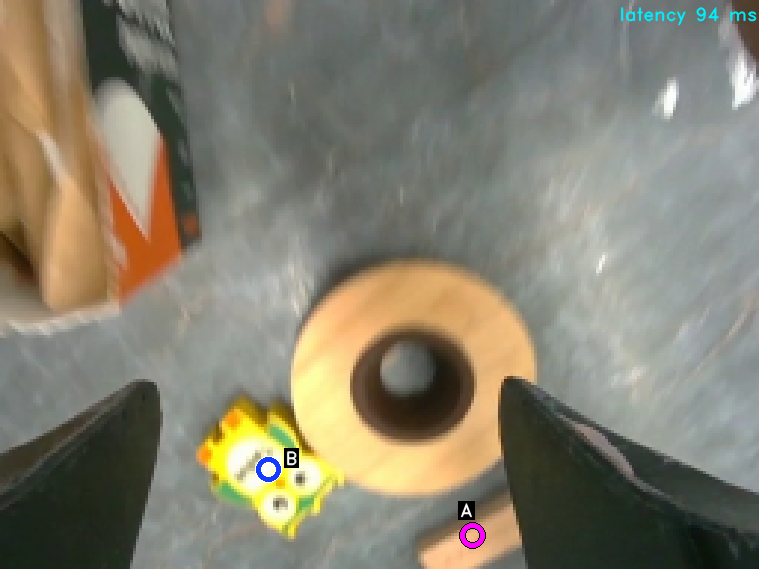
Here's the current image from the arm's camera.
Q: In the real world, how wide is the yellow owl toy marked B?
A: Approx. 7.3 cm.
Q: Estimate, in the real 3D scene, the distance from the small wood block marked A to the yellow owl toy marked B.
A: Approx. 11.8 cm.
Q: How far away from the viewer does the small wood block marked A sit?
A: Approx. 34.6 cm.
